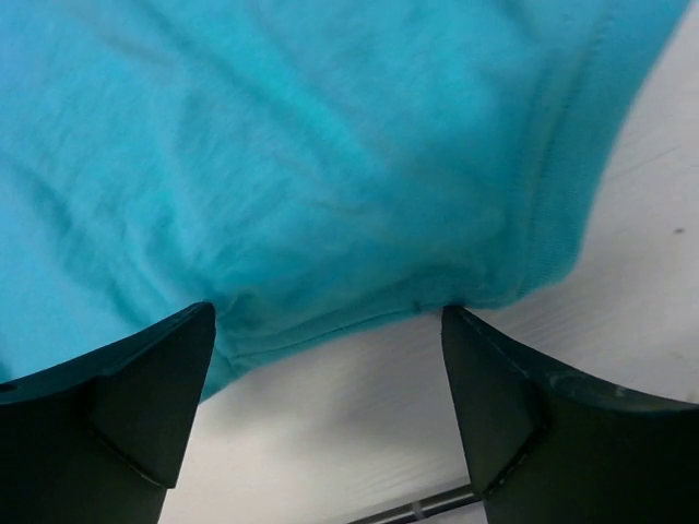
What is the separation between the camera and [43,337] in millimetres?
181

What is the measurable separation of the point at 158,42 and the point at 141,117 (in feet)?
0.08

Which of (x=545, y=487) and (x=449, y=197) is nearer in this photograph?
(x=545, y=487)

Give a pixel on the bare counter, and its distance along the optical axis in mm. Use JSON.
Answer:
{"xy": [644, 263], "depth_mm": 132}

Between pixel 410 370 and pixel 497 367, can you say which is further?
pixel 410 370

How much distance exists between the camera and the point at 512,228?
0.13m

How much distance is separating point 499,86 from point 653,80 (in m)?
0.04

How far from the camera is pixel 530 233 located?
0.437 feet

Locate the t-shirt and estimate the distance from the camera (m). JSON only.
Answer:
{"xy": [329, 153], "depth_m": 0.134}

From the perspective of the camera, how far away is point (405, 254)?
14.3 centimetres

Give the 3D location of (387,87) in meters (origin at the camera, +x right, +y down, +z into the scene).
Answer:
(0.013, -0.052, 0.124)

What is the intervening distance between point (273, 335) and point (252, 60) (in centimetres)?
9.4

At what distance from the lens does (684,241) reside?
128 millimetres

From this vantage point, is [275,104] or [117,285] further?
[117,285]

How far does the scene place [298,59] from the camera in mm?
125

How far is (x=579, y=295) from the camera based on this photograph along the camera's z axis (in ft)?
0.46

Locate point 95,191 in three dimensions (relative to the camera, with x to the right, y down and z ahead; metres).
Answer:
(-0.087, -0.026, 0.151)

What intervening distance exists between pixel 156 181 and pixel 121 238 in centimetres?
2.8

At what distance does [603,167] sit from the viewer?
0.12m
